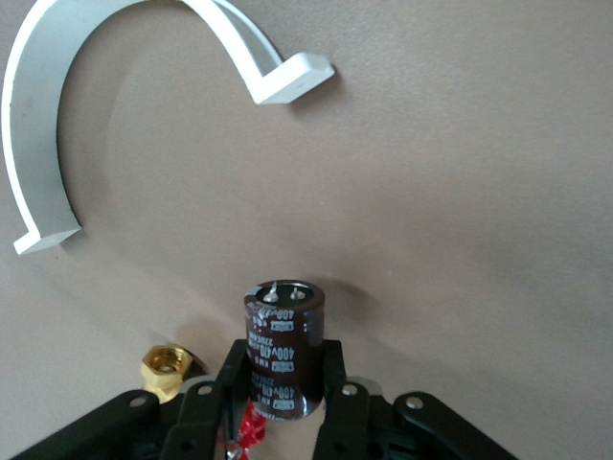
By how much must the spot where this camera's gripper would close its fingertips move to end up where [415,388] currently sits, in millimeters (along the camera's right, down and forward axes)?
(59, 8, 5)

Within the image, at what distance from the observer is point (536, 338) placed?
5.73 inches

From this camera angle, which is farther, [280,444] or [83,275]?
[83,275]

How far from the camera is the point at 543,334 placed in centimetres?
14.4

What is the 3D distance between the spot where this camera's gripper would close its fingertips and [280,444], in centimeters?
6.9

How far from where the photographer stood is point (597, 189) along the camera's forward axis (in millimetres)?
128

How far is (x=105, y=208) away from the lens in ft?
0.692

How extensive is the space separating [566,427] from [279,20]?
0.668ft

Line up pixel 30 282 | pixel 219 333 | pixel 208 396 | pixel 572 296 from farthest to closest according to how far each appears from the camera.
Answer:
pixel 30 282 → pixel 219 333 → pixel 572 296 → pixel 208 396

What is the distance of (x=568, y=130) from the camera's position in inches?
4.99

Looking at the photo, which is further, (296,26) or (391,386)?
(391,386)

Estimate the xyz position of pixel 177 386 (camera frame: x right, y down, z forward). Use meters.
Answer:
(-0.070, 0.081, 0.197)

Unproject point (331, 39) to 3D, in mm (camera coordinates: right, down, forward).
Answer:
(9, -77, 147)

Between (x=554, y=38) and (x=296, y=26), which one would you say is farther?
(x=296, y=26)

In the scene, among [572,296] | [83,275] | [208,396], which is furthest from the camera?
[83,275]

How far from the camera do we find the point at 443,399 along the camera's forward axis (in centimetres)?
16.5

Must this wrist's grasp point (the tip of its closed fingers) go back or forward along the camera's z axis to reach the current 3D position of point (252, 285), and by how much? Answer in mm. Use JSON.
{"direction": "forward", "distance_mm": 23}

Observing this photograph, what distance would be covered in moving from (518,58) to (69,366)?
1.030ft

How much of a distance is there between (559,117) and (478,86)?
2.9 centimetres

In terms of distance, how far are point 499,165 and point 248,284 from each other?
0.124m

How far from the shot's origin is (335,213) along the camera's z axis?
6.42 inches

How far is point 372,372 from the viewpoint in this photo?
175mm

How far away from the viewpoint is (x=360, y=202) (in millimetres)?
158

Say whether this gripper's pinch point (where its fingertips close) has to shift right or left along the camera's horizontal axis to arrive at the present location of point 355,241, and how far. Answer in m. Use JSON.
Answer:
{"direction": "right", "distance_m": 0.031}

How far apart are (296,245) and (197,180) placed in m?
0.060

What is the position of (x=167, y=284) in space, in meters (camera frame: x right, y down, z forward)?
(-0.080, 0.028, 0.208)

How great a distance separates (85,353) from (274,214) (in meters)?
0.177
